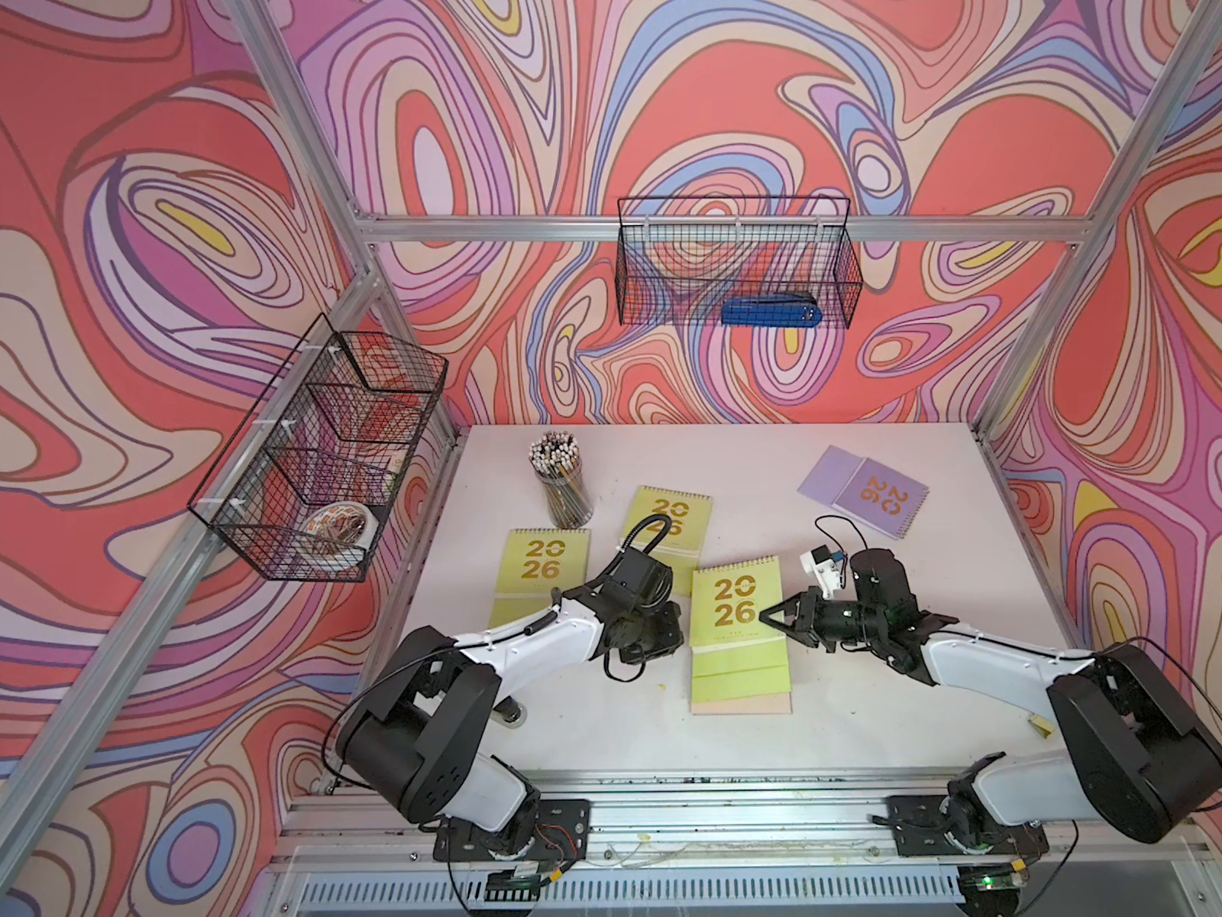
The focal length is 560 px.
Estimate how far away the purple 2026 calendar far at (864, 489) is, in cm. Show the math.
Edges: (816, 466), (913, 512)
True size ≈ 20.9 cm
Size in the image = √((913 − 816)² + (512 − 466)²) = 107 px
Distance = focal length × true size / size in the image = 560 × 20.9 / 107 = 109.4 cm
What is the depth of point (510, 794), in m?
0.623
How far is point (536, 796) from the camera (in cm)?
67.2
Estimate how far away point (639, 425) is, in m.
1.255
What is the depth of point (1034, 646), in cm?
54.5
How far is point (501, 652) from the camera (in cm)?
50.3
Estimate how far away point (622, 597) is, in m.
0.711
